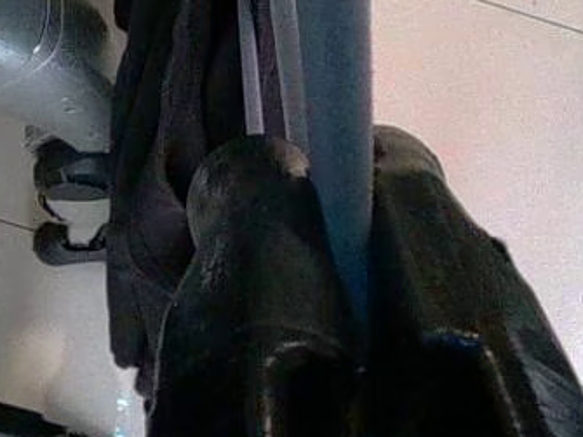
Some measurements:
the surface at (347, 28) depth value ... 6.2 centimetres
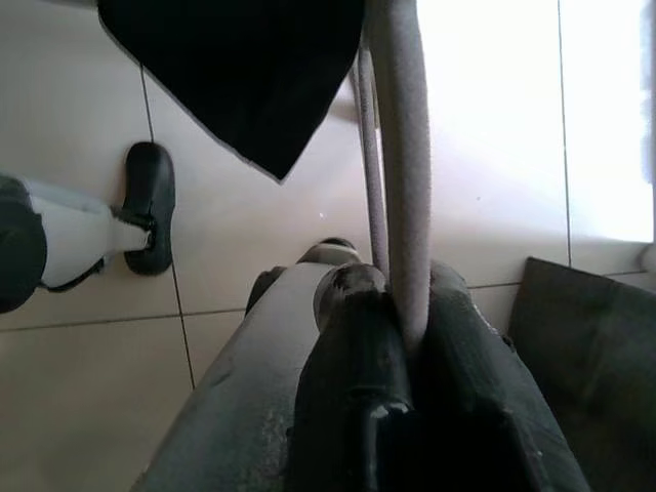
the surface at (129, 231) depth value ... 48.9 centimetres
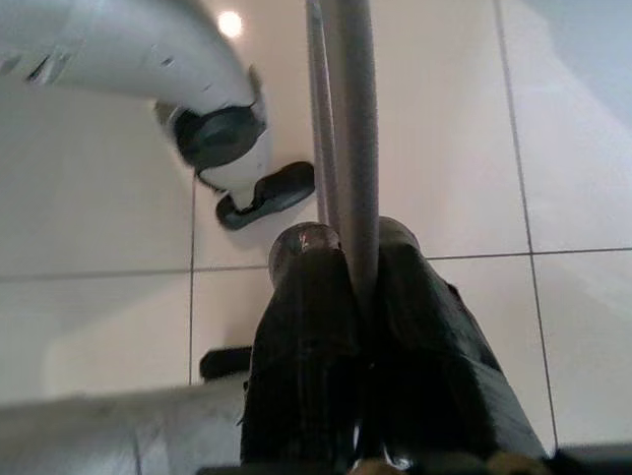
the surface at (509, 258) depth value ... 62.1 centimetres
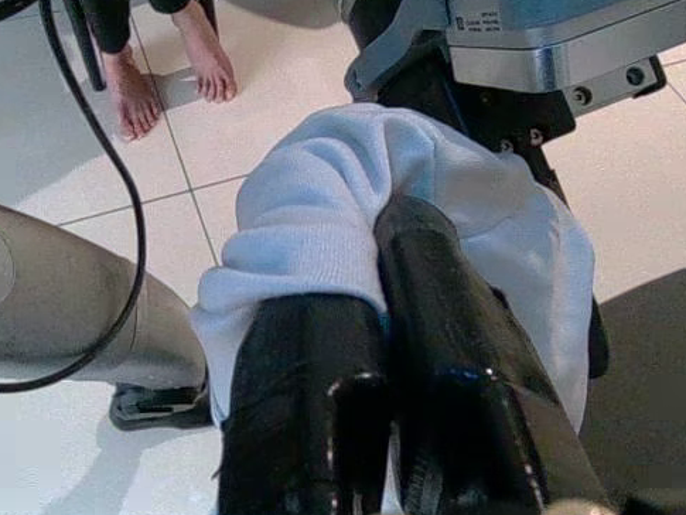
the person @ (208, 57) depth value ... 107.1 centimetres
